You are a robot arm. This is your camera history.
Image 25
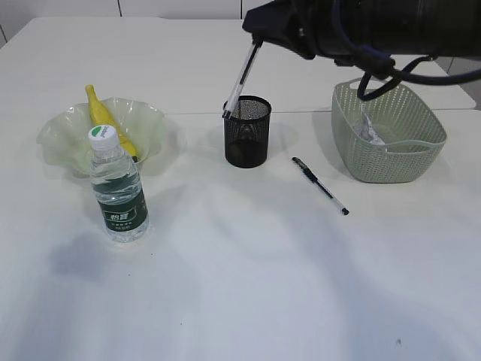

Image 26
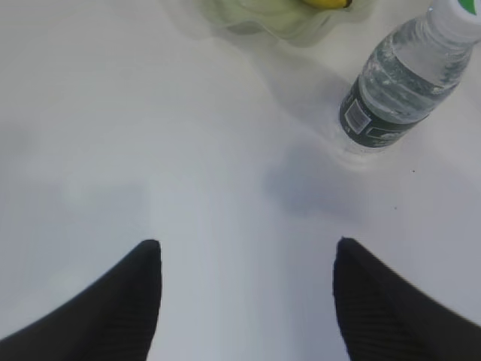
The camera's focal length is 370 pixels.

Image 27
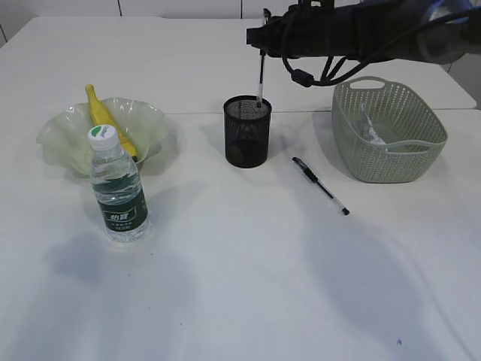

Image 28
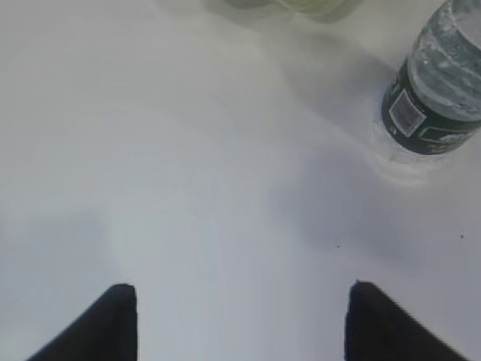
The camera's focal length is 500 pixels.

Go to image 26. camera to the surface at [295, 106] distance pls 36.4 centimeters
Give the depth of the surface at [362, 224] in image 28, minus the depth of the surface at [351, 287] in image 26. 23.8 centimeters
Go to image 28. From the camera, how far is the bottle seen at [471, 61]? 24.1 centimeters
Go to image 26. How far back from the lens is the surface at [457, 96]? 37.2 centimeters
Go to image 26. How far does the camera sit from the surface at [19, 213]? 32.9 centimeters
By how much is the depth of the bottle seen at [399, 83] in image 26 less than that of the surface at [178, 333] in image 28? 7.4 centimeters
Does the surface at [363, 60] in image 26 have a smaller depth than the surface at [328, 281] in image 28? no
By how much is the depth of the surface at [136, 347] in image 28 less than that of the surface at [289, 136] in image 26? 23.7 centimeters
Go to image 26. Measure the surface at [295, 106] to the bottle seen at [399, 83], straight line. 13.1 centimeters
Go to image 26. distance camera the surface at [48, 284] 31.3 centimeters
